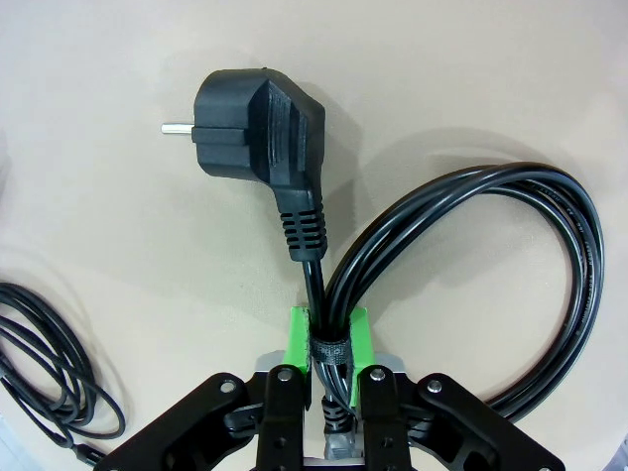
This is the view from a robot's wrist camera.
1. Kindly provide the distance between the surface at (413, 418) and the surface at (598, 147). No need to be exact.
14 cm
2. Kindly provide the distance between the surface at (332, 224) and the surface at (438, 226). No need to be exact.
4 cm
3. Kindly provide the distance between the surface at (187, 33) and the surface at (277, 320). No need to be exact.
13 cm
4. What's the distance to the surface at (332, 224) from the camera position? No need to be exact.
14 cm
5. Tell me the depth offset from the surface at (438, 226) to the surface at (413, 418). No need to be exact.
-5 cm
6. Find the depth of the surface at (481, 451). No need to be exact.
7 cm
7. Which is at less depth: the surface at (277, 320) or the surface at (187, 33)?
The surface at (187, 33)
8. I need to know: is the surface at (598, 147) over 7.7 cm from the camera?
Yes
